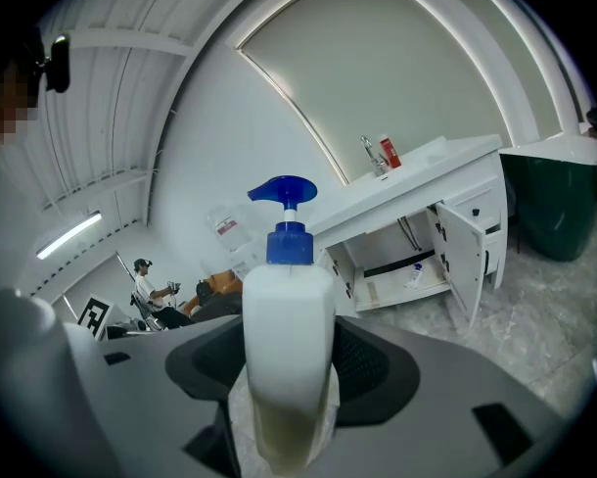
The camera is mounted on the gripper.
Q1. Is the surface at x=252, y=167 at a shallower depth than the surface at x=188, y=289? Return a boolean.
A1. True

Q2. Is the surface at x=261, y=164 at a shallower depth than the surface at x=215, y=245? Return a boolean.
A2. True

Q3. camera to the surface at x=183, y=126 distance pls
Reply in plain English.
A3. Measured from the camera, the surface at x=183, y=126 is 1.178 m away.

